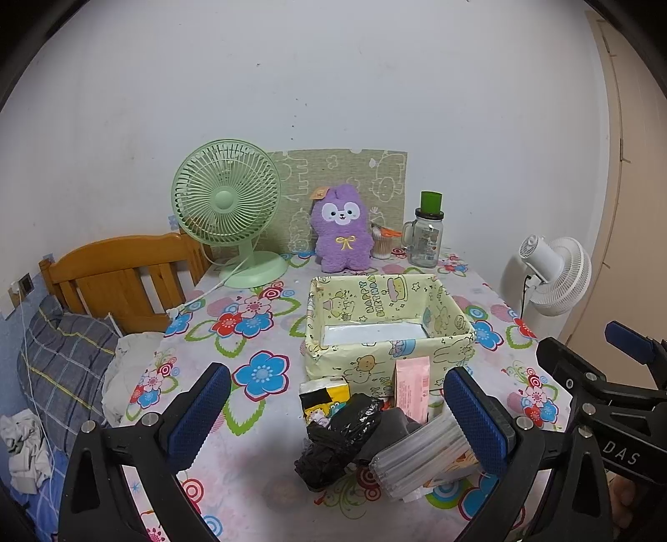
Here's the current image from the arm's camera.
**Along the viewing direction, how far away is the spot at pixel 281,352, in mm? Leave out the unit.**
385

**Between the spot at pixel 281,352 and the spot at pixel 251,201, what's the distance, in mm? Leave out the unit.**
273

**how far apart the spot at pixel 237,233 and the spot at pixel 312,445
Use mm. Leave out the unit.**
396

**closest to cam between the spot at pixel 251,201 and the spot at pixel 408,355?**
spot at pixel 408,355

